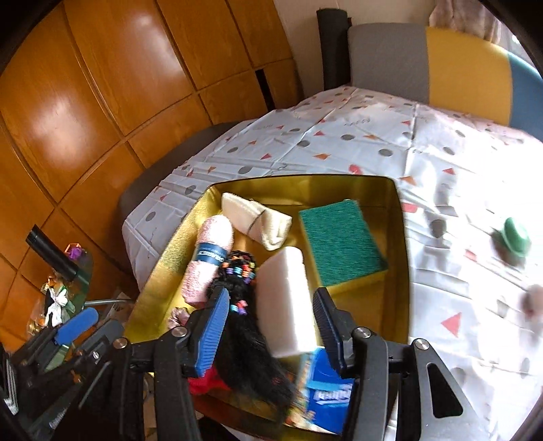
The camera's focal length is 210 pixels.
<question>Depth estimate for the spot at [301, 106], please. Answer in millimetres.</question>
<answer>In camera coordinates, the spot at [301, 106] has a depth of 658 millimetres.</answer>
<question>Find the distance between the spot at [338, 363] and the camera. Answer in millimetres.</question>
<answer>The spot at [338, 363] lies at roughly 65 millimetres from the camera.</answer>
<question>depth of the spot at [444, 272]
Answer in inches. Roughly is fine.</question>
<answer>The z-distance from the camera to the spot at [444, 272] is 7 inches.</answer>
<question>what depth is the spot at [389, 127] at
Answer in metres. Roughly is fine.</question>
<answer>In camera coordinates, the spot at [389, 127] has a depth of 0.38 metres.</answer>
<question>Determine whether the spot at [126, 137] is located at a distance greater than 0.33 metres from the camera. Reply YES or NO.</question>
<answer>YES</answer>
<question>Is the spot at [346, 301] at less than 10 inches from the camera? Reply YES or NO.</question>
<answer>YES</answer>
